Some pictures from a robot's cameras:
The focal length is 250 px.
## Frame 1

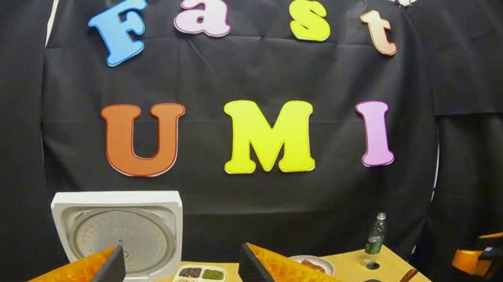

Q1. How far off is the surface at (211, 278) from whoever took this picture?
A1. about 622 millimeters

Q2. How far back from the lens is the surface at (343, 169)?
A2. about 909 millimeters

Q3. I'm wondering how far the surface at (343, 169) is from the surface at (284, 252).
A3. about 437 millimeters

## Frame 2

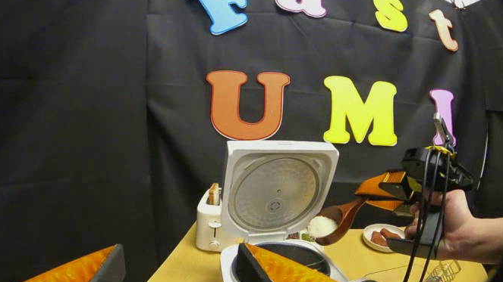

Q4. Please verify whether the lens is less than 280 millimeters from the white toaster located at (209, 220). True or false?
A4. false

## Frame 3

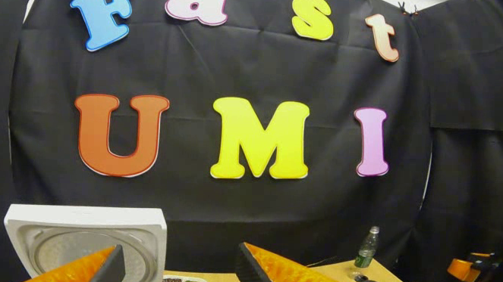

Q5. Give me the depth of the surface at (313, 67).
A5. about 834 millimeters

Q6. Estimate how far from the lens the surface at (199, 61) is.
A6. about 749 millimeters

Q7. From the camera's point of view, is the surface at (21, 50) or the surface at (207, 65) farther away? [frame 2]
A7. the surface at (207, 65)

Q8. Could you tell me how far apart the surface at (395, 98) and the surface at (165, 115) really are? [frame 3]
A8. about 904 millimeters

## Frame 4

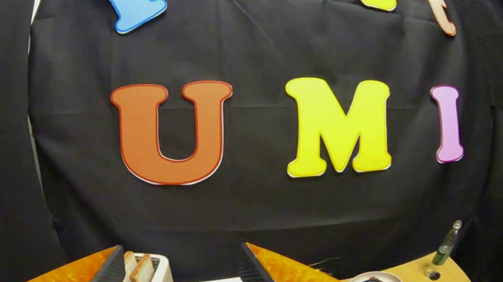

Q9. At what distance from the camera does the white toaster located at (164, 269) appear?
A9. about 427 millimeters

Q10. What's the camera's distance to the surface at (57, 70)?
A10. about 492 millimeters

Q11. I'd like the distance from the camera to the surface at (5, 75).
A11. about 358 millimeters

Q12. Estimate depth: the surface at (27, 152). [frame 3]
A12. about 551 millimeters

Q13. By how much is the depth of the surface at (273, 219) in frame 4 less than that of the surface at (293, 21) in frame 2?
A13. 244 millimeters

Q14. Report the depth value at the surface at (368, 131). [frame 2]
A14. about 920 millimeters

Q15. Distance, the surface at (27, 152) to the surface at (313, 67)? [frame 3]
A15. about 1067 millimeters

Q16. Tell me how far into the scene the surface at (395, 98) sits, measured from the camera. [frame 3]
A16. about 869 millimeters

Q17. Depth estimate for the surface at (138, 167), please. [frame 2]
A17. about 825 millimeters

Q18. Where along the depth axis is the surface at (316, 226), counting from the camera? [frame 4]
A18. about 651 millimeters

